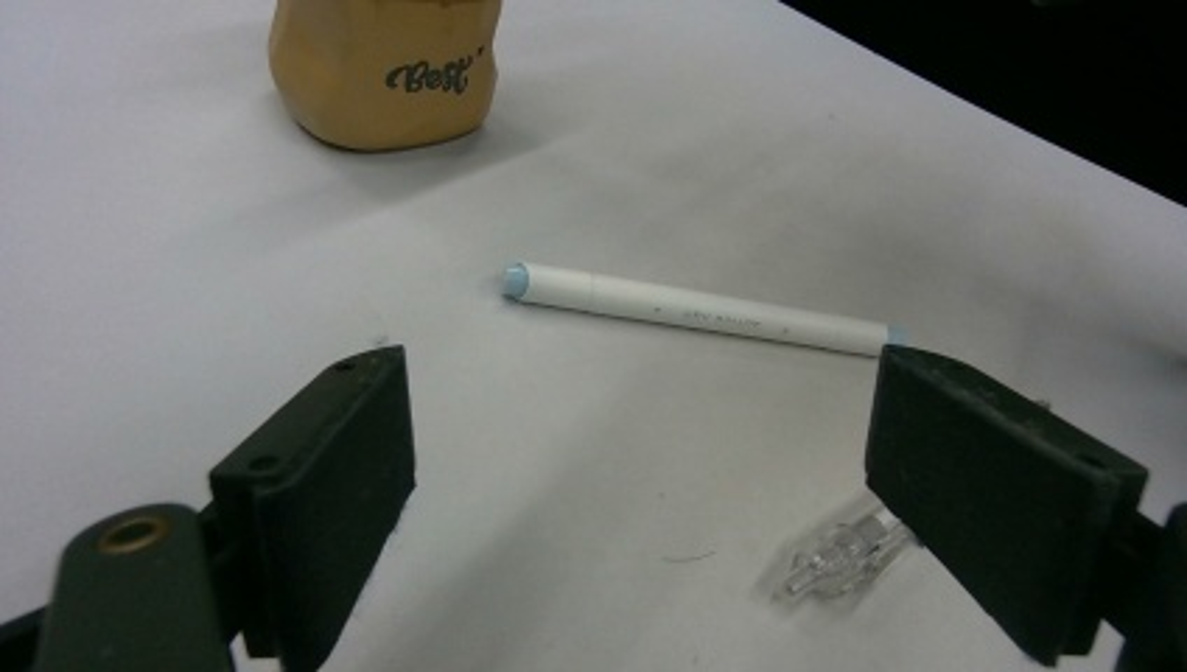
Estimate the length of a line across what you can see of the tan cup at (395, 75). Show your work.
Physical size: about 7.9 cm
Endpoints: (272, 75), (494, 75)
Size in pixels = 494 - 272 = 222 px
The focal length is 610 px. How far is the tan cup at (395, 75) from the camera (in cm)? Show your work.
Distance from the camera = focal length * physical size / size in pixels = 610 * 7.9 / 222 = 21.7 cm
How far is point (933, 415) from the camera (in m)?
0.084
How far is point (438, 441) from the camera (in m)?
0.156
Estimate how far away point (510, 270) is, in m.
0.193
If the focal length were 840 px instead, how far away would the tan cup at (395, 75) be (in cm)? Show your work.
Distance from the camera = focal length * physical size / size in pixels = 840 * 7.9 / 222 = 29.9 cm
